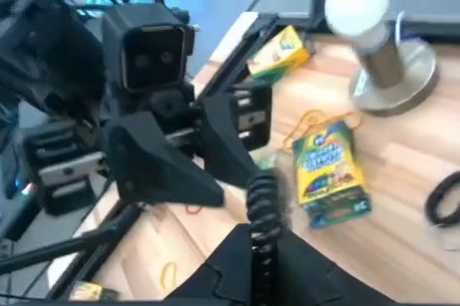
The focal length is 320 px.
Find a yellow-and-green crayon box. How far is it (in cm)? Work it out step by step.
Location: (332, 195)
Edge pixels: (296, 183), (358, 166)
Apparent span = sqrt((358 - 296)^2 + (183 - 166)^2) = 64 px
Real span ≈ 7.4 cm
Distance = focal length * real span / apparent span = 320 * 7.4 / 64 = 37.0 cm
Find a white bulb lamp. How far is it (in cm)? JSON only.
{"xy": [392, 84], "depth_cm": 37.0}
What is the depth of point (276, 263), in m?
0.089
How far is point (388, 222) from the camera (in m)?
0.322
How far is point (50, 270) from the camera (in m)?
0.720
